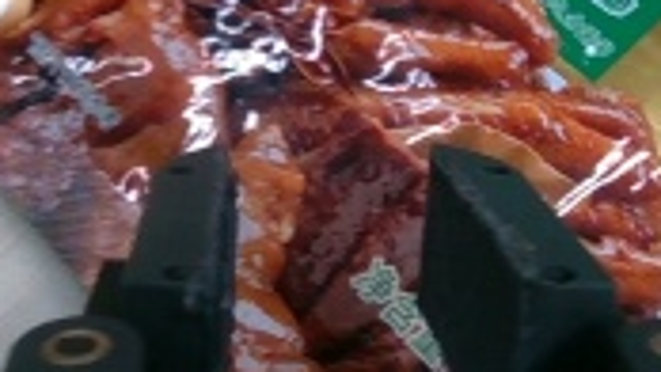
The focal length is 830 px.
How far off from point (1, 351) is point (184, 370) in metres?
0.082

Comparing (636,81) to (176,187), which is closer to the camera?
(176,187)

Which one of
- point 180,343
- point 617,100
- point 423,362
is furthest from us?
point 617,100

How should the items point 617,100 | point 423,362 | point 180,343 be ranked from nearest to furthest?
point 180,343, point 423,362, point 617,100

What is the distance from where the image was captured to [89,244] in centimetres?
14.5

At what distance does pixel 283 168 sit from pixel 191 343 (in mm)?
77

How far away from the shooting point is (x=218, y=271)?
81mm

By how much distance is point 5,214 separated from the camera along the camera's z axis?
0.495ft

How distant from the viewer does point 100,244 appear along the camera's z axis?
145 mm

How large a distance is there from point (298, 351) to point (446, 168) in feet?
0.176

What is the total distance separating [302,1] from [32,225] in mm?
68

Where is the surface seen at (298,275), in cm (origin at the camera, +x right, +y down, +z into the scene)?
(-0.6, 1.5, 14.4)

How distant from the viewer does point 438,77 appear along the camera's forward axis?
0.521 ft

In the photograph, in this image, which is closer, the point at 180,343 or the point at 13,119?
the point at 180,343

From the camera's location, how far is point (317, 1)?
0.535 feet

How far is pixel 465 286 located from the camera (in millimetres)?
92

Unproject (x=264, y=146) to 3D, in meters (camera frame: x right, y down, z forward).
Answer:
(-0.012, -0.007, 0.150)

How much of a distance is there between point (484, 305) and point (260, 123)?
0.076 metres

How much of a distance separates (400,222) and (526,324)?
70mm

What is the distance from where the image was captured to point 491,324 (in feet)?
0.277

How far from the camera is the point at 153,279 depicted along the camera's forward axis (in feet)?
0.240

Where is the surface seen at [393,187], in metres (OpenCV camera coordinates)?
(0.011, 0.000, 0.149)
